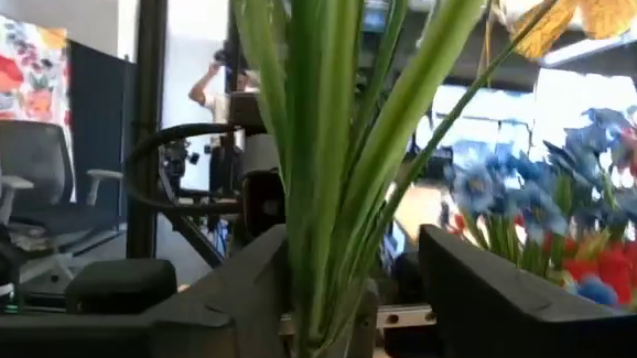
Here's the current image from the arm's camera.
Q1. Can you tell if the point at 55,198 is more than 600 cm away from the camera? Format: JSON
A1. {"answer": false}

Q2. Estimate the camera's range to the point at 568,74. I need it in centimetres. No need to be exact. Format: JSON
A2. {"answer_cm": 411}

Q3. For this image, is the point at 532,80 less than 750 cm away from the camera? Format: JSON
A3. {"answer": true}

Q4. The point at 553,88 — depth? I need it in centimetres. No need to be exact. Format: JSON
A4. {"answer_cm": 414}

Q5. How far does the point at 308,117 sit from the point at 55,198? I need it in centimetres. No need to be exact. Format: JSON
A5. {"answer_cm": 317}

